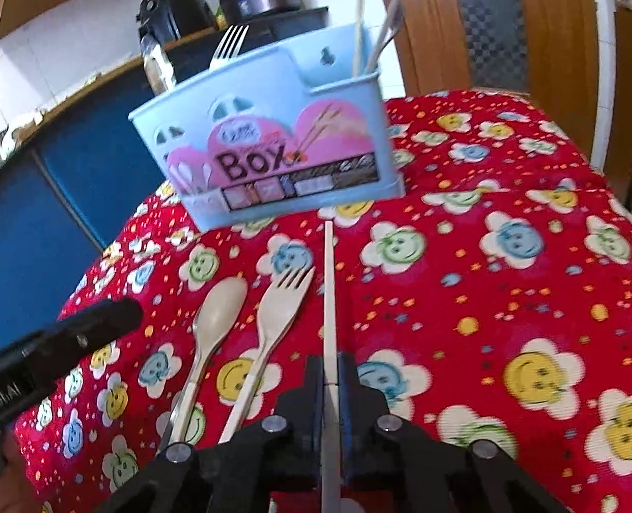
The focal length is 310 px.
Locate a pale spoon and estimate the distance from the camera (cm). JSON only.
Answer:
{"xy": [220, 302], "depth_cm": 19.2}

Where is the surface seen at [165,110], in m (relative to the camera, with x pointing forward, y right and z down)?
(0.192, -0.110, -0.110)

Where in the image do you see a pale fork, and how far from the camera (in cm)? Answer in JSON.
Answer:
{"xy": [284, 298], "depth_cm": 17.8}

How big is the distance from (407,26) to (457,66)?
26.2 centimetres

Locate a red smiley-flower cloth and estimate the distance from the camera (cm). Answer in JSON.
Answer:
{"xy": [529, 287], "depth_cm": 13.4}

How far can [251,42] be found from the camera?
2.673ft

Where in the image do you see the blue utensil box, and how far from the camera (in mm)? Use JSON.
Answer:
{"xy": [271, 155], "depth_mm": 208}

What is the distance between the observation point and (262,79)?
0.17 m

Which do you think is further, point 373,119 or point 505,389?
point 373,119

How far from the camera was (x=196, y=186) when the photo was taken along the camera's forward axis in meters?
0.24

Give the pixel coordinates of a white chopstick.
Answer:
(327, 287)

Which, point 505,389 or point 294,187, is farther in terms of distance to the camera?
point 294,187

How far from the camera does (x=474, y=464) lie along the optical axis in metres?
0.06

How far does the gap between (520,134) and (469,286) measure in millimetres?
223

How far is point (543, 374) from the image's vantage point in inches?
3.97

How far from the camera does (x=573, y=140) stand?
91.8 cm

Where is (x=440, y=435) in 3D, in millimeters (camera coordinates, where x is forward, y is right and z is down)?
(102, 50, 71)

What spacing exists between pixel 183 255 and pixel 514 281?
0.24 metres

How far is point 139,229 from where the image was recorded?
1.201 feet

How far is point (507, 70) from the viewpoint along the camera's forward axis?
0.92 metres

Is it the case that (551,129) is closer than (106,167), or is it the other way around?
(551,129)

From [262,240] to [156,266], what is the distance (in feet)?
0.36
